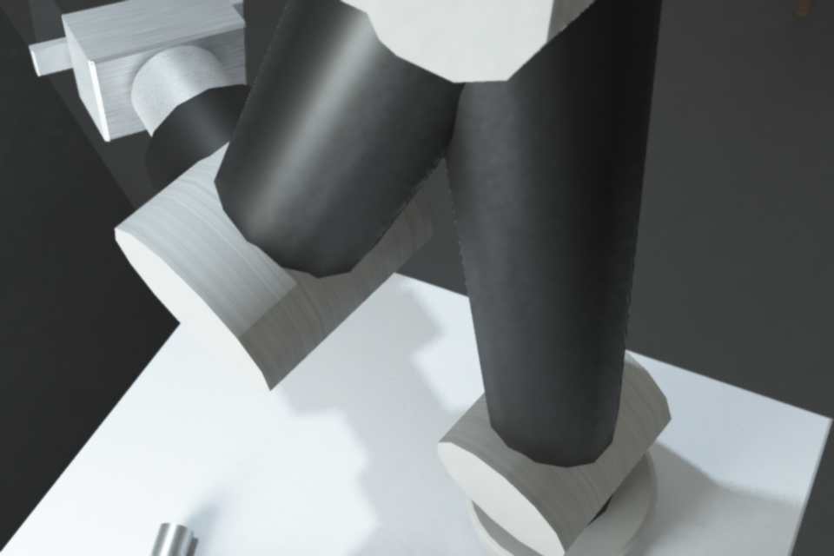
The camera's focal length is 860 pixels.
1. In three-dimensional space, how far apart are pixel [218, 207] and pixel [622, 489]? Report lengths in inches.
14.3 in.
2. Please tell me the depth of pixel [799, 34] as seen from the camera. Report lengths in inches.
82.1 in.
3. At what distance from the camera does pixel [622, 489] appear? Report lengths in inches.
23.1 in.
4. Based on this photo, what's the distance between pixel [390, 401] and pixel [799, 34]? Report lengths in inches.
71.5 in.
